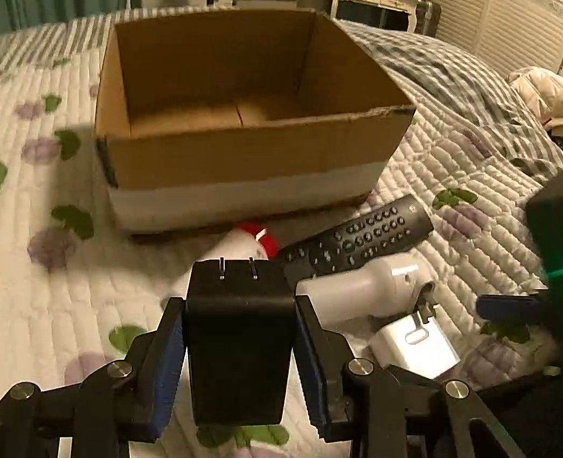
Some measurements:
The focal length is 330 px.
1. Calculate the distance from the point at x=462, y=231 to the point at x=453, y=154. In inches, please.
3.7in.
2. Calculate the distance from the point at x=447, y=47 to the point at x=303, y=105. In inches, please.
11.6in.
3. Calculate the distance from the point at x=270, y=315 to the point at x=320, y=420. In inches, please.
1.7in.
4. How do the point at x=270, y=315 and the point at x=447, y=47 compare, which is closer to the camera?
The point at x=270, y=315.
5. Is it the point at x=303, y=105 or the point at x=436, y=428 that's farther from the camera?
The point at x=303, y=105.
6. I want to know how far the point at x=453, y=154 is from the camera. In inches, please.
12.3in.
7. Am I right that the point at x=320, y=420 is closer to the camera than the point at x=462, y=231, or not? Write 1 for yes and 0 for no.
1
